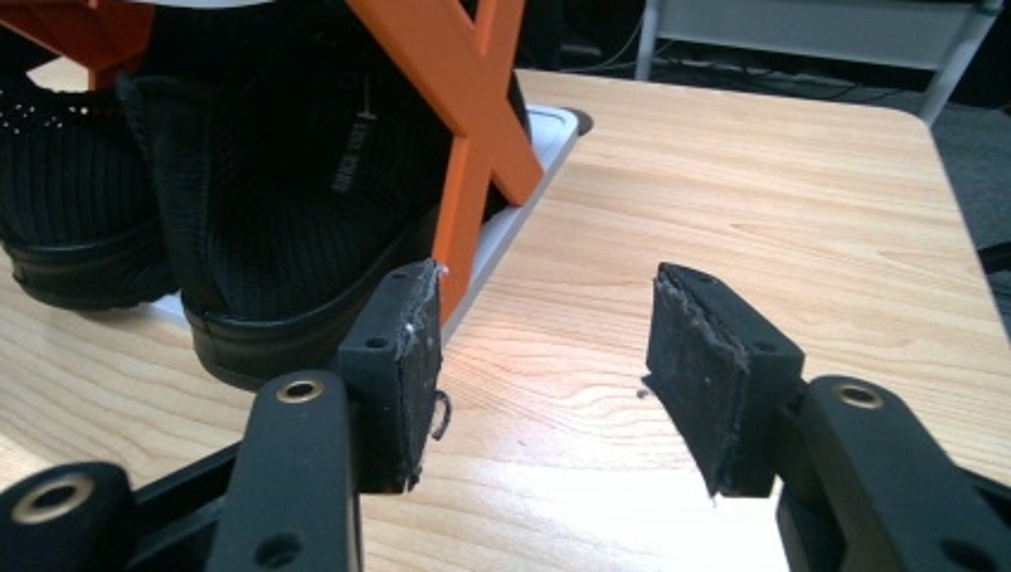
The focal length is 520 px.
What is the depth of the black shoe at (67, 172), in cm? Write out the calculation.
Real span ≈ 10.0 cm
Endpoints: (49, 91), (98, 309)
Apparent span = √((98 - 49)² + (309 - 91)²) = 223 px
Depth = focal length · real span / apparent span = 520 · 10.0 / 223 = 23.3 cm
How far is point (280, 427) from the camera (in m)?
0.064
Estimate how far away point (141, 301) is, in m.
0.258
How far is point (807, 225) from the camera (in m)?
0.295
